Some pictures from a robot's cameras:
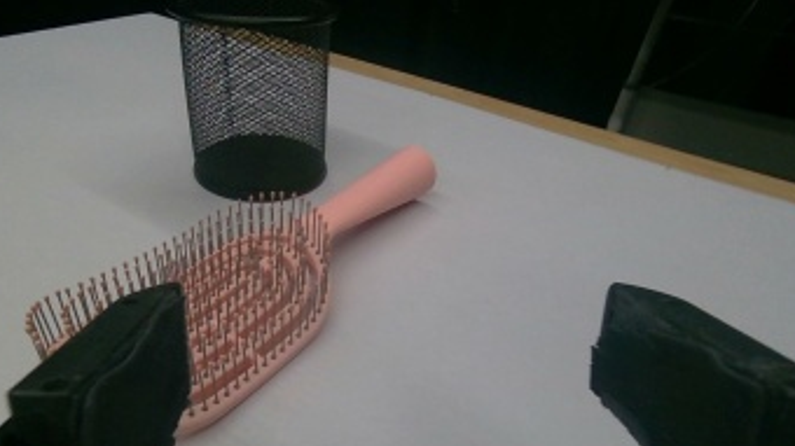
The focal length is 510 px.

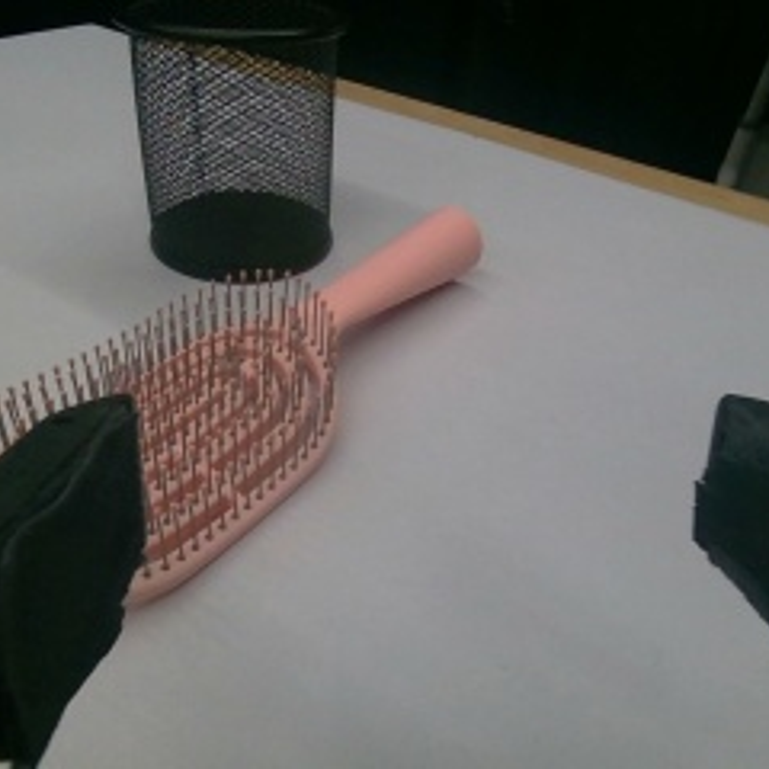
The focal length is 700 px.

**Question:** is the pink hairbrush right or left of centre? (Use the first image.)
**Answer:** Left.

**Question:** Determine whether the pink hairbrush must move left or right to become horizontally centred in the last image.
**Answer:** Right.

